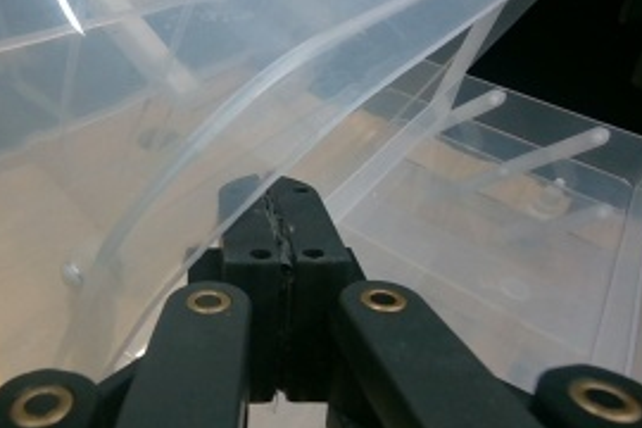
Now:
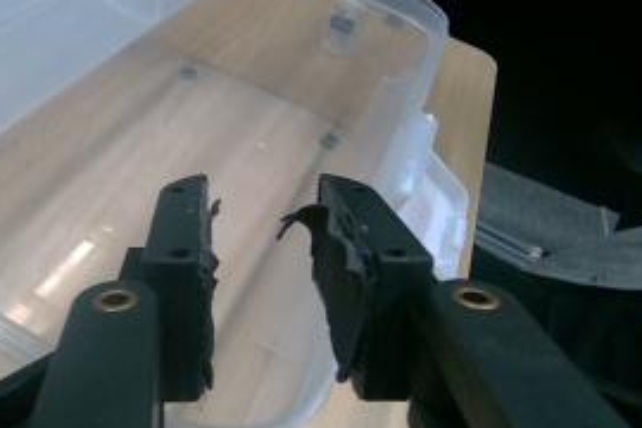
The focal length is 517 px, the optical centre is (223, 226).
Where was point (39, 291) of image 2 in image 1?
out of view
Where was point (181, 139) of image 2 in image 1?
hidden
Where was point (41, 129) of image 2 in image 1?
hidden
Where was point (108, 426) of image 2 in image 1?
on the gripper
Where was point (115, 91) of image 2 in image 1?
hidden
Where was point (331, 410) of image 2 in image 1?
out of view
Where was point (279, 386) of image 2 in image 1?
out of view
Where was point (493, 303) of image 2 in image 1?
on the gripper
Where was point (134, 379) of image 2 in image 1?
on the gripper
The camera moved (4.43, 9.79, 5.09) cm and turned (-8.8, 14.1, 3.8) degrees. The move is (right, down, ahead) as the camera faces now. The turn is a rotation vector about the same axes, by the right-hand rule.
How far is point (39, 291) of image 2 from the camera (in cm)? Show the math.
In image 1: out of view, so can't triangulate
Depth ≈ 24.7 cm
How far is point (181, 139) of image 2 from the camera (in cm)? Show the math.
In image 1: hidden, so can't triangulate
Depth ≈ 34.5 cm
